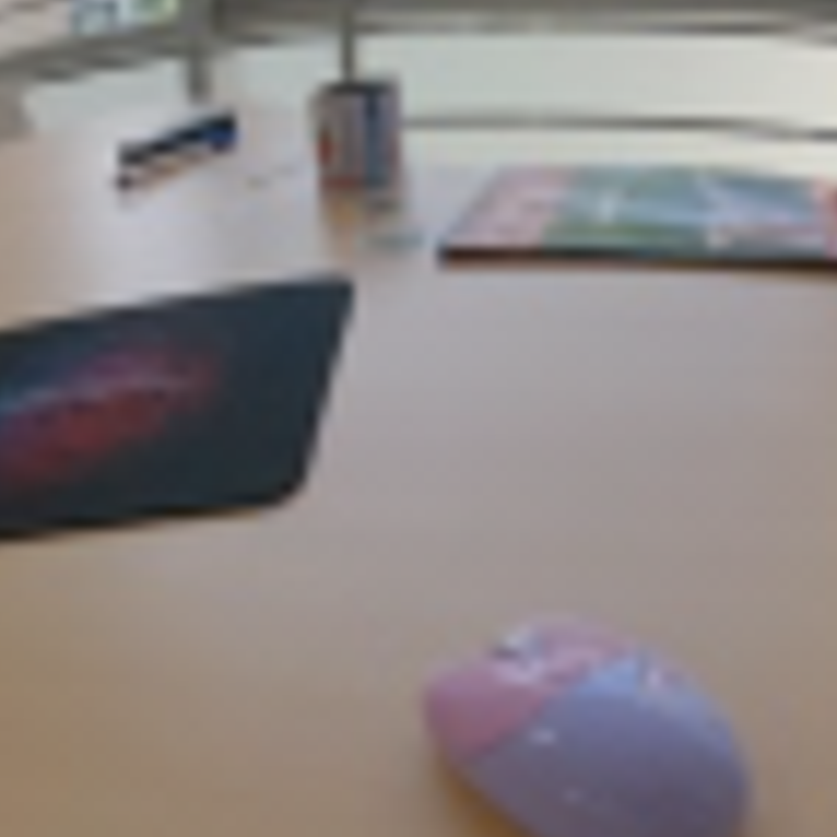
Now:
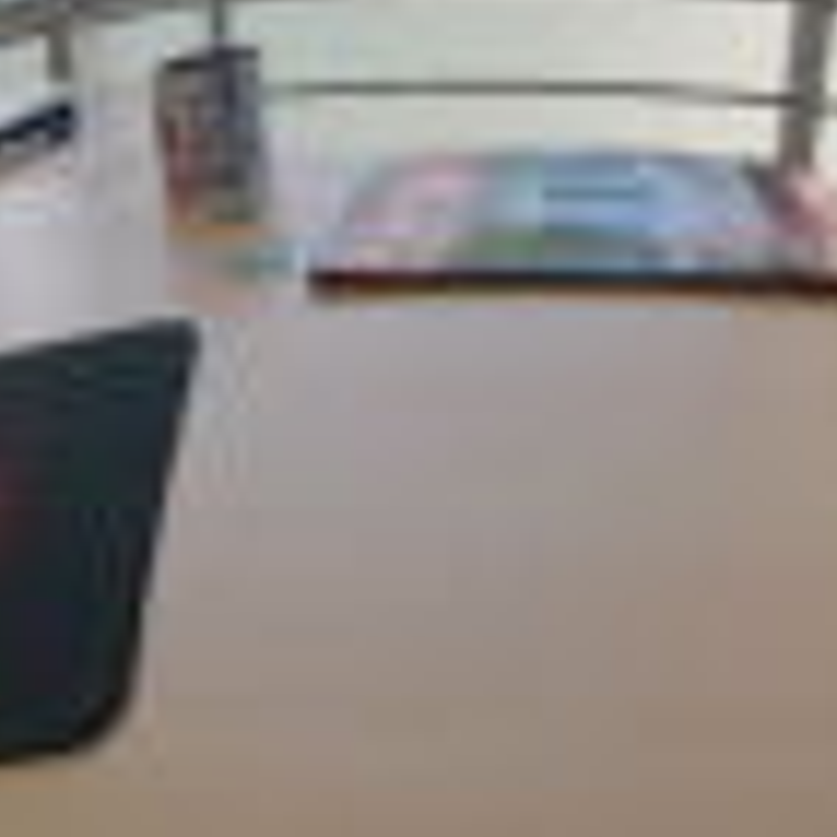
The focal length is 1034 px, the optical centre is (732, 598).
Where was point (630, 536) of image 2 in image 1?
[648, 408]
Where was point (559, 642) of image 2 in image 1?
[590, 459]
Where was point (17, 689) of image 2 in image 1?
[223, 477]
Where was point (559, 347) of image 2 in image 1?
[618, 300]
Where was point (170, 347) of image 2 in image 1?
[331, 294]
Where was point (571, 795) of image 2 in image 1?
[583, 534]
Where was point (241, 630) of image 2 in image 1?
[382, 449]
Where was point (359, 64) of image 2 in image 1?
[481, 98]
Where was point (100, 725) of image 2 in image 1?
[282, 494]
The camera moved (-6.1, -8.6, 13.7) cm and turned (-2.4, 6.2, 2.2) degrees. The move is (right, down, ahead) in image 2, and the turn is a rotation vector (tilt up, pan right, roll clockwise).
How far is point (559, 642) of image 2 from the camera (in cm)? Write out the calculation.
Match in image 1: (590, 459)
Lens distortion: small
Without the rotation = (590, 459) rotated by (2.4, -6.2, -2.2) degrees = (466, 419)
Disparity in y = 419 − 642 = -223 px
Pixels from centre = 419 − 598 = -179 px
Depth = (focal length × move down − pixels from centre × move ahead) ÷ disparity = (1034 × (-8.6) − (-179) × 13.7) ÷ (-223) = (-8892.4 − (-2452.3)) ÷ (-223) = -6440.1 ÷ (-223) = 28.9 cm
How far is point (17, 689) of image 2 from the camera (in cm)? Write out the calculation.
Match in image 1: (223, 477)
Lens distortion: too large to triangulate
Depth ≈ 24.1 cm
